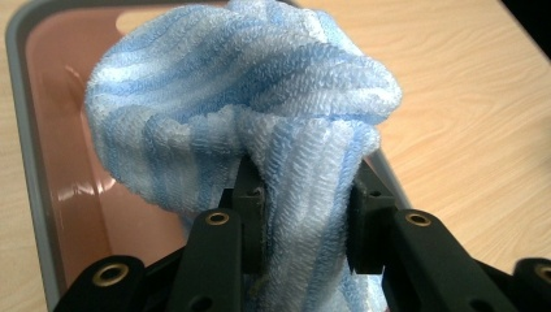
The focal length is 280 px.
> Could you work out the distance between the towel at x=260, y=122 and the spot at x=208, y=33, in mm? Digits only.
45
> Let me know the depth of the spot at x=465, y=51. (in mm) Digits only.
451
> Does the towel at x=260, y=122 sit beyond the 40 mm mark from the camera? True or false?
True.
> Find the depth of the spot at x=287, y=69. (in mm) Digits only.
86
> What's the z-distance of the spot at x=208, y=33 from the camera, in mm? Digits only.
103
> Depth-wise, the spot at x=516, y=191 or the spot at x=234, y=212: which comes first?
spot at x=234, y=212
